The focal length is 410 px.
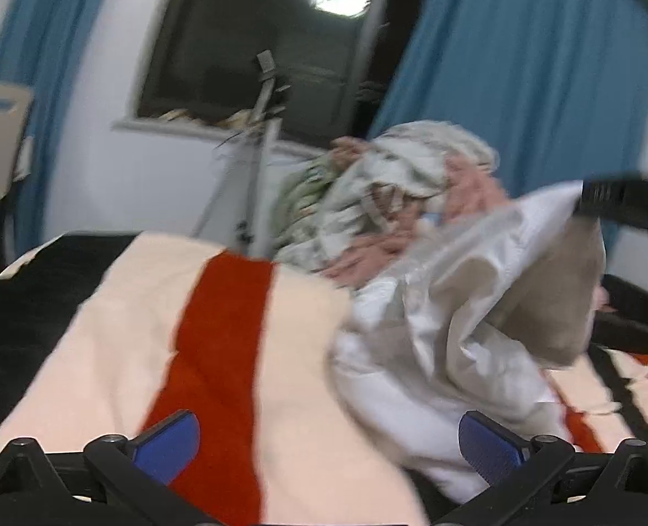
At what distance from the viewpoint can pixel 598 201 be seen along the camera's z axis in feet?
0.562

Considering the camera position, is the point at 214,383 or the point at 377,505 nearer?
the point at 377,505

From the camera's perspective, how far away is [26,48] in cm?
118.9

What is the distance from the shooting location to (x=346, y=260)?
44.81 inches

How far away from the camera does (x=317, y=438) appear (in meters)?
0.267

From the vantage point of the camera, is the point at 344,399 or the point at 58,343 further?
the point at 344,399

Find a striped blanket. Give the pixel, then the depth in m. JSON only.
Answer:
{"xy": [117, 328], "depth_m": 0.292}

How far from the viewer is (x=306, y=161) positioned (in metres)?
1.526

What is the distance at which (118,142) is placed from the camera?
148.4 centimetres

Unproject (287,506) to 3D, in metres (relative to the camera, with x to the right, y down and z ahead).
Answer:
(-0.021, 0.134, 0.198)

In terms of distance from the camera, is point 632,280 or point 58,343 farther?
point 632,280

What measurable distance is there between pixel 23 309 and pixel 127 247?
0.205m

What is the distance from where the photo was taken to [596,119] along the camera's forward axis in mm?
1533

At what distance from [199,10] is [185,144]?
612mm

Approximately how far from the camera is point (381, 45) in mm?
1584

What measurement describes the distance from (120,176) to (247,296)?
137.1 centimetres

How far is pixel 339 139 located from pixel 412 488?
3.894 feet

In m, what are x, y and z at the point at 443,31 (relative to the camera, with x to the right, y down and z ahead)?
(0.470, -0.948, 1.414)
